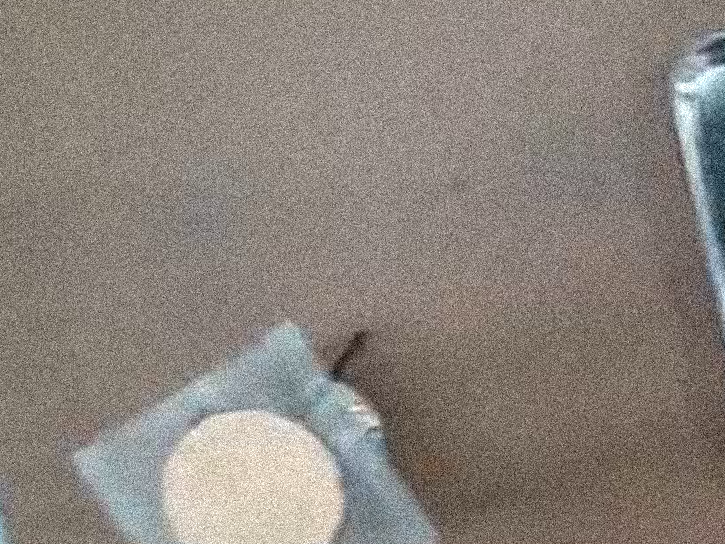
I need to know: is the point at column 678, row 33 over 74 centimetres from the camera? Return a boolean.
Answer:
false
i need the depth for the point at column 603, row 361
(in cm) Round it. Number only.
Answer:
58
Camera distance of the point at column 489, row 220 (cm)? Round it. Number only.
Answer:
58
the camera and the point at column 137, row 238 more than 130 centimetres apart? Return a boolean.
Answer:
false
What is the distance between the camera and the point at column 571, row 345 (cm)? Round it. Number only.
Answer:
58
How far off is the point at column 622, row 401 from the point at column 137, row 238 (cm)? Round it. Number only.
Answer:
29
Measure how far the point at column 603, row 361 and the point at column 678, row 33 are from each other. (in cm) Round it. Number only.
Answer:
18
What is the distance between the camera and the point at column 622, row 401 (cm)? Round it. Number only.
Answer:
58
